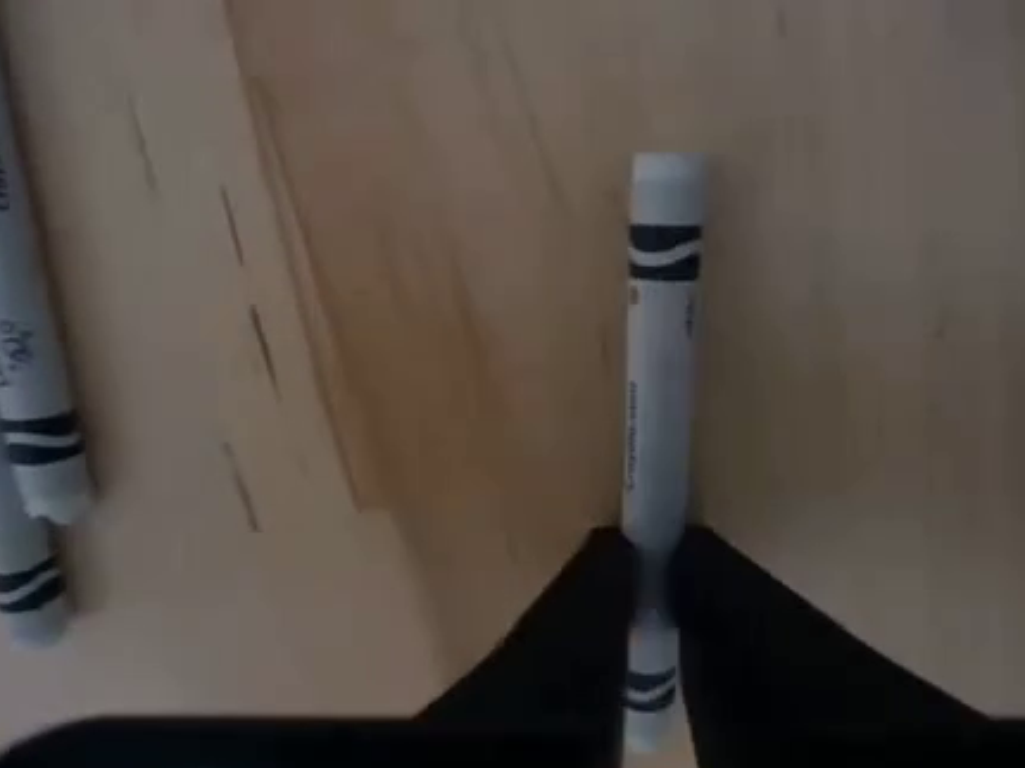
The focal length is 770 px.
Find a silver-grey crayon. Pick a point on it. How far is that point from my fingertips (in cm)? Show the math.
Where the fingertips would meet: pixel (656, 569), depth ≈ 11.0 cm
Silver-grey crayon: pixel (657, 379), depth ≈ 9.5 cm
Forward = object depth − fingertip depth = 9.5 − 11.0 = -1.5 cm
Right of the fingertips ≈ -0.1 cm
Down from the fingertips ≈ -2.6 cm
Total distance = √(forward² + right² + down²) = √((-1.5)² + (-0.1)² + (-2.6)²) = 3.0 cm
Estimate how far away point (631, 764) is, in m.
0.122
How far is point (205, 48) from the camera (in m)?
0.093
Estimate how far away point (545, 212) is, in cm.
9.7
